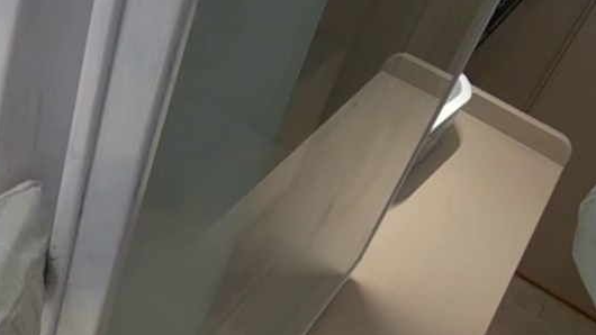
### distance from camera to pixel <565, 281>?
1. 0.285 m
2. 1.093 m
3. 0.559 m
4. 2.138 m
4

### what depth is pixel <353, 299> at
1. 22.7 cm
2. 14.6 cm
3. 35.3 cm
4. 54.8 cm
4

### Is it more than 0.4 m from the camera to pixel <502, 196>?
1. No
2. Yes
2

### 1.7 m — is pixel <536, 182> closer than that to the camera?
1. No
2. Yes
2

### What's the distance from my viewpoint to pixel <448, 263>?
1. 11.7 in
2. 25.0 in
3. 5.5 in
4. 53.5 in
2

